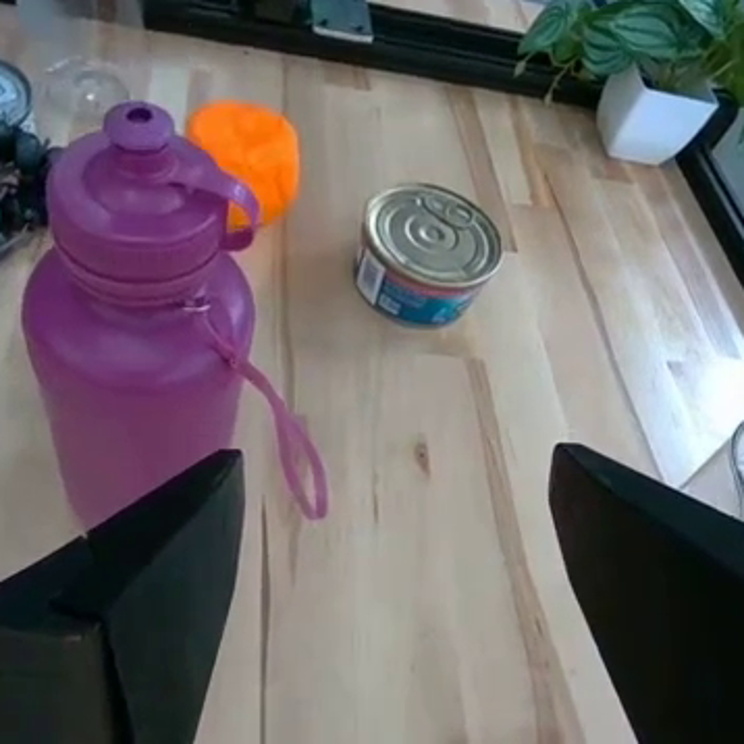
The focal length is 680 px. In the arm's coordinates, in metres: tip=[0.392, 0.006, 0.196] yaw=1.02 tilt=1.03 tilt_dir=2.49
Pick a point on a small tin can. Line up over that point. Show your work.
Small tin can: at (429, 256)
Spot straight below the gripper: (285, 727)
Gap right in the image ≈ 0.063 m
Gap up in the image ≈ 0.238 m
Image right, in the arm's axes = (cos(yaw), sin(yaw)) = (cos(1.02), sin(1.02)) = (0.523, 0.852)
Image up, in the arm's axes = (-sin(yaw), cos(yaw)) = (-0.852, 0.523)
Move = gap right × image right + gap up × image up = 0.063 × (0.523, 0.852) + 0.238 × (-0.852, 0.523) = (-0.170, 0.178) m
New position = tip + move = (0.392, 0.006) + (-0.170, 0.178) = (0.222, 0.184) m
Distance to move = √((-0.170)² + 0.178²) = 0.246 m
Lined up already (within 0.02 m)? 0.246 ≥ 0.02, so no
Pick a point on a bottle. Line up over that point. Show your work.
Bottle: at (134, 343)
Spot straight below the gripper: (285, 727)
Gap right in the image ≈ -0.063 m
Gap up in the image ≈ 0.073 m
Image right, in the arm's axes = (cos(yaw), sin(yaw)) = (cos(1.02), sin(1.02)) = (0.523, 0.852)
Image up, in the arm's axes = (-sin(yaw), cos(yaw)) = (-0.852, 0.523)
Move = gap right × image right + gap up × image up = -0.063 × (0.523, 0.852) + 0.073 × (-0.852, 0.523) = (-0.095, -0.015) m
New position = tip + move = (0.392, 0.006) + (-0.095, -0.015) = (0.297, -0.009) m
Distance to move = √((-0.095)² + (-0.015)²) = 0.096 m
Lined up already (within 0.02 m)? 0.096 ≥ 0.02, so no
